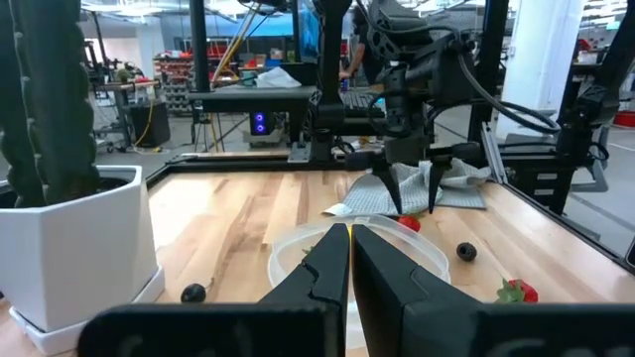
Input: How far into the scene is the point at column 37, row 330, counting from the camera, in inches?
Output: 10.9 in
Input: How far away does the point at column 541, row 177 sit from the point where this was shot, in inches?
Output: 29.1 in
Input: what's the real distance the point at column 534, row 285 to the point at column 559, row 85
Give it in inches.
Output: 137.0 in
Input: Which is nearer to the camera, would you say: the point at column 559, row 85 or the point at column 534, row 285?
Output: the point at column 534, row 285
